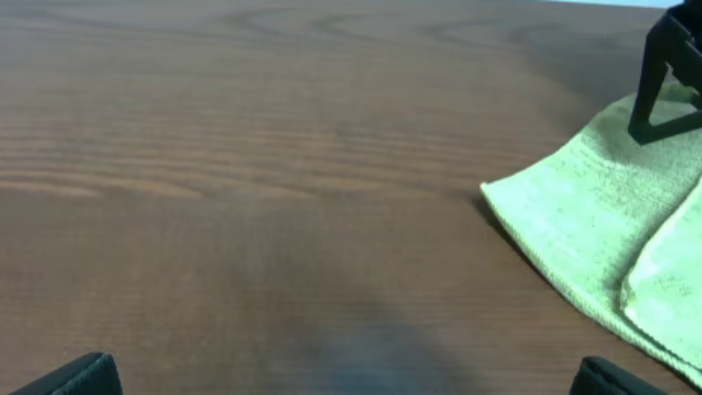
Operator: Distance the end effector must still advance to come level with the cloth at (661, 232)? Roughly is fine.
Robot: 8 in
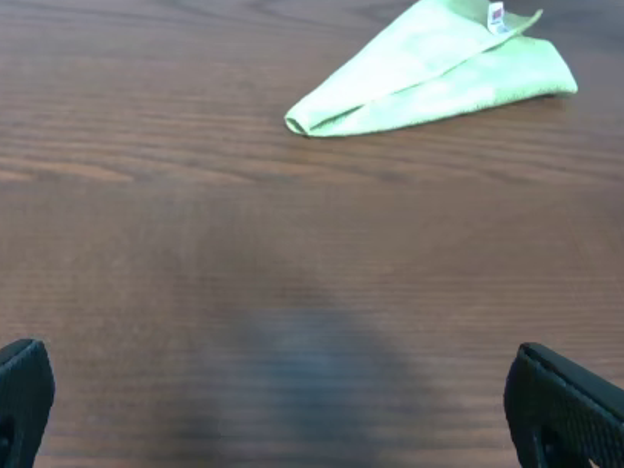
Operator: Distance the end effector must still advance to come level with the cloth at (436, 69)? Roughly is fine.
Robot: 14 in
